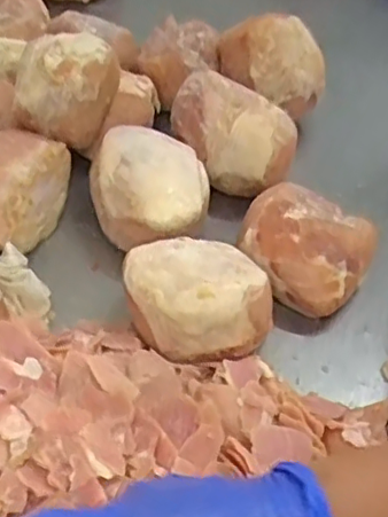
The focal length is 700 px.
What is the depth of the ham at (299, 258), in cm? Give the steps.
Edges: (243, 219), (362, 281)
True size: about 13.8 cm
Apparent size = sqrt((362 - 243)^2 + (281 - 219)^2) = 134 px
Distance = focal length * true size / apparent size = 700 * 13.8 / 134 = 72.1 cm
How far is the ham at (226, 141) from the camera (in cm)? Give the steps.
Edges: (172, 105), (289, 171)
True size: about 15.7 cm
Apparent size = sqrt((289 - 172)^2 + (171 - 105)^2) = 134 px
Distance = focal length * true size / apparent size = 700 * 15.7 / 134 = 82.0 cm
